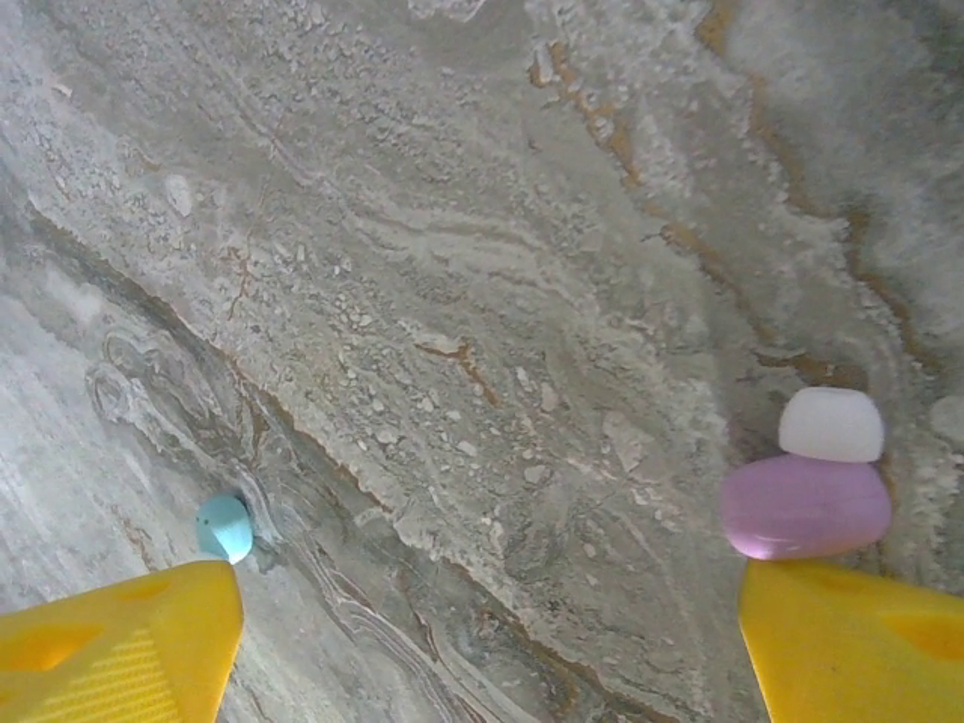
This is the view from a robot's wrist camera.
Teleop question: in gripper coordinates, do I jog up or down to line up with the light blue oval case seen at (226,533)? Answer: down
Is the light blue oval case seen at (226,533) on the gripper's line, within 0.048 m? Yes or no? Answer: no
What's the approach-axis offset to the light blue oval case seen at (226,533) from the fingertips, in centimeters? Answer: about 6.4 cm
